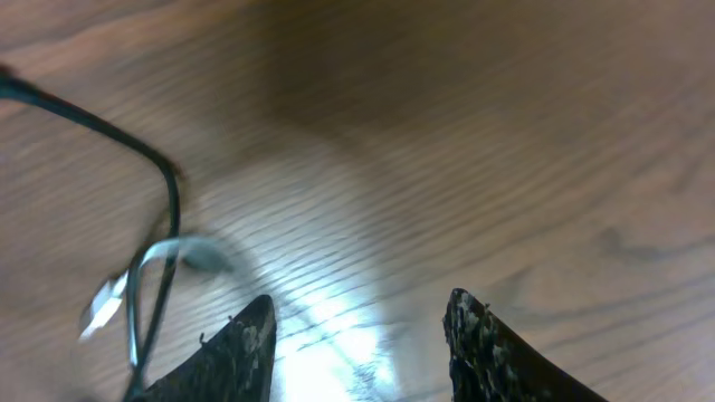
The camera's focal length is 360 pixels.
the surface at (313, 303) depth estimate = 19.6 centimeters.
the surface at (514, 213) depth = 20.4 centimeters.
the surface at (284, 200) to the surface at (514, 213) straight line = 12.8 centimeters.
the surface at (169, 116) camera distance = 17.5 centimeters.
